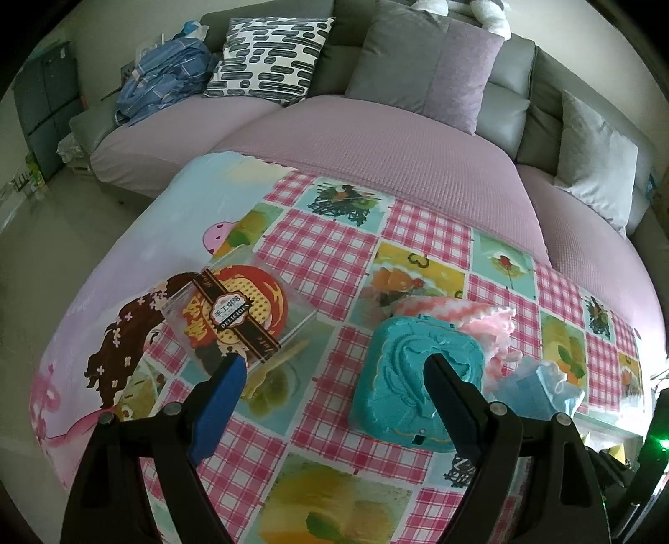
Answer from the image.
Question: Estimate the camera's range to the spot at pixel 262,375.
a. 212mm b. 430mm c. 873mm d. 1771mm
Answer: a.

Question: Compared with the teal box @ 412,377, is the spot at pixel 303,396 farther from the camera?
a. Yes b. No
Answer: a.

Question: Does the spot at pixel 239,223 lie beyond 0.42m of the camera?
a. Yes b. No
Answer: b.

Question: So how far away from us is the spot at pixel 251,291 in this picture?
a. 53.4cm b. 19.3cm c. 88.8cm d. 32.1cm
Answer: b.

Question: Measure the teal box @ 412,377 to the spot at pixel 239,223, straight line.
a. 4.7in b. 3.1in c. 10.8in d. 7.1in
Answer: c.

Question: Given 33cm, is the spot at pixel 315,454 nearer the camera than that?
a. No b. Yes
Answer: b.

